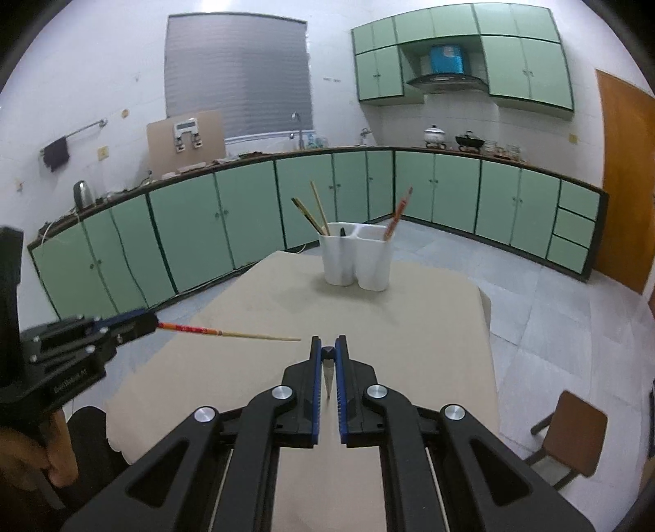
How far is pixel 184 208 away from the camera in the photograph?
4.272 ft

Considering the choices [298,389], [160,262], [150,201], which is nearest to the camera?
[298,389]

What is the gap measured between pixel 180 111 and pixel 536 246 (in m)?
3.082

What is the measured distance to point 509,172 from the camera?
4.946 ft

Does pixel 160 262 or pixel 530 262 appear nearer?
pixel 160 262

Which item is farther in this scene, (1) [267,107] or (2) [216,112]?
(1) [267,107]

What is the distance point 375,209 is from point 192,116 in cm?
186.4

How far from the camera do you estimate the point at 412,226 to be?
240.5 centimetres

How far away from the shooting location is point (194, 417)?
63 millimetres

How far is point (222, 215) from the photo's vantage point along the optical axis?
58.46 inches

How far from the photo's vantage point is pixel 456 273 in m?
0.571

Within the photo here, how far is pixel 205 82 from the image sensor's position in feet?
4.564

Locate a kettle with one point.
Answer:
[82,194]

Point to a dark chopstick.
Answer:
(328, 375)

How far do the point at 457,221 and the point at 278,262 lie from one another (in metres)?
2.029

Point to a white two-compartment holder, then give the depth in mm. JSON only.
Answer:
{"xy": [356, 262], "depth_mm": 514}

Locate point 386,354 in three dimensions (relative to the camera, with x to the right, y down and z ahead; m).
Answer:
(0.093, 0.119, 0.376)

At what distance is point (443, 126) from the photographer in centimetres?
219.6

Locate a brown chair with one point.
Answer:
[569,434]

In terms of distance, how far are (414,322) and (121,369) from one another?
1401mm

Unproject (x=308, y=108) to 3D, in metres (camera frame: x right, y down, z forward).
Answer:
(-0.183, -1.715, 2.110)
